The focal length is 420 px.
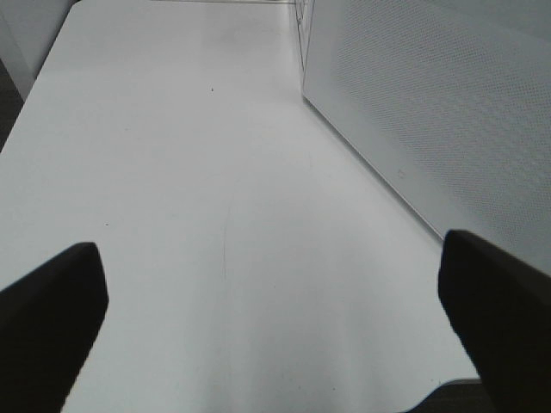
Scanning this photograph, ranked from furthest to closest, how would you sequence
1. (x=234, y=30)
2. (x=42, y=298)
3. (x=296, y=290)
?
1. (x=234, y=30)
2. (x=296, y=290)
3. (x=42, y=298)

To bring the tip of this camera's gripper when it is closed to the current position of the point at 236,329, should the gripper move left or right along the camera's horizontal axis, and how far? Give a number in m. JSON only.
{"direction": "left", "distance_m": 0.032}

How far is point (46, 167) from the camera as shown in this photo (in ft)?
1.504

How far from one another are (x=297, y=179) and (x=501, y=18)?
0.819 ft

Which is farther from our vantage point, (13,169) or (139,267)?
(13,169)

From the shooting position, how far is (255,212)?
0.438 m

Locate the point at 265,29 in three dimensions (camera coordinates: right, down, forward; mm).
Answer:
(-13, -238, 642)

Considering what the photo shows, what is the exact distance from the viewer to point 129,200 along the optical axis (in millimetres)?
438

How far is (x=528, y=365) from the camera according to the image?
88mm

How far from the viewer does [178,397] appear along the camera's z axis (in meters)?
0.328

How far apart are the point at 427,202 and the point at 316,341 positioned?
0.548 feet

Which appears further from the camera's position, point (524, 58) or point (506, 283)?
point (524, 58)

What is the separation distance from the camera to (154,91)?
1.781 ft

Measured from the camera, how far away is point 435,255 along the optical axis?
418 millimetres

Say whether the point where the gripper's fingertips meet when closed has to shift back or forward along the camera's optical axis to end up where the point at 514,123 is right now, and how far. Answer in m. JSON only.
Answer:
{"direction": "forward", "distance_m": 0.171}

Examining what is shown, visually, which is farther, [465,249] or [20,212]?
[20,212]

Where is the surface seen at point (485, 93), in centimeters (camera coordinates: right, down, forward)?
(15.0, -6.7, 30.2)

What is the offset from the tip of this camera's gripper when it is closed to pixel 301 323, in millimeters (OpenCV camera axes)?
(24, 86, 248)

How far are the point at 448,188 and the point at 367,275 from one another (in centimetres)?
10.8

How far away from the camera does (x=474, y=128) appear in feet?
1.058

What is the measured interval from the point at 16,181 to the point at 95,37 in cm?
26.3

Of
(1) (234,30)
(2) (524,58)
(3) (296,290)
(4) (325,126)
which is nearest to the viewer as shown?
(2) (524,58)

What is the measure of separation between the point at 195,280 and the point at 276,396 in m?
0.121

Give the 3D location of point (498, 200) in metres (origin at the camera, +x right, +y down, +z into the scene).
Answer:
(0.172, 0.009, 0.328)

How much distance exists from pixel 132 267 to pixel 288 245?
0.485ft

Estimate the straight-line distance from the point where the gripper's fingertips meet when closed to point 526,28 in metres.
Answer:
0.243

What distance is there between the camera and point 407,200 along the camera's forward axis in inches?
17.20
